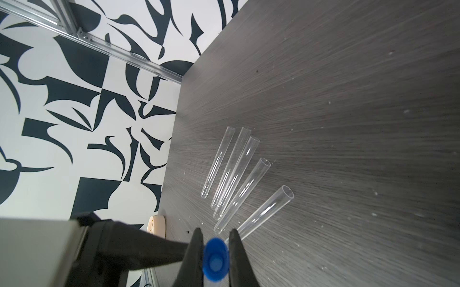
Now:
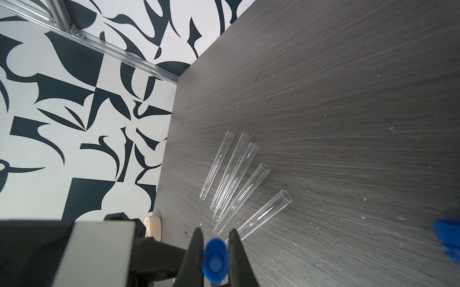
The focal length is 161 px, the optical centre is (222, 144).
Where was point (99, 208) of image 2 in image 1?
[106, 207]
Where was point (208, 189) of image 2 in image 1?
[209, 187]
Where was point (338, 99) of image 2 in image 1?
[344, 84]
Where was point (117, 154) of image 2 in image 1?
[123, 153]
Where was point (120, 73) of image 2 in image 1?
[125, 74]
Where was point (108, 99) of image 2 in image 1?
[113, 100]
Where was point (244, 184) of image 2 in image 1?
[245, 181]
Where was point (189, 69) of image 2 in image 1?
[192, 68]
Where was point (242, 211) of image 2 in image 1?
[243, 209]
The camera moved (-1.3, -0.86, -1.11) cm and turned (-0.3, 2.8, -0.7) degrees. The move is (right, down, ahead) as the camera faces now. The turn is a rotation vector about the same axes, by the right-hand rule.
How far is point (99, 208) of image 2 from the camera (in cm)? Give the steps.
In image 1: (106, 207)
Lens distortion: small
Without the rotation = (106, 207) rotated by (0.3, -2.8, 0.7) degrees = (93, 207)
Shift in x = 93 − 99 = -6 px, too small to triangulate
Depth ≈ 59.9 cm
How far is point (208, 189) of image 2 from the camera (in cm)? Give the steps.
In image 1: (209, 187)
Lens distortion: small
Without the rotation = (209, 187) rotated by (0.3, -2.8, 0.7) degrees = (201, 186)
Shift in x = 201 − 208 = -7 px, too small to triangulate
Depth ≈ 33.3 cm
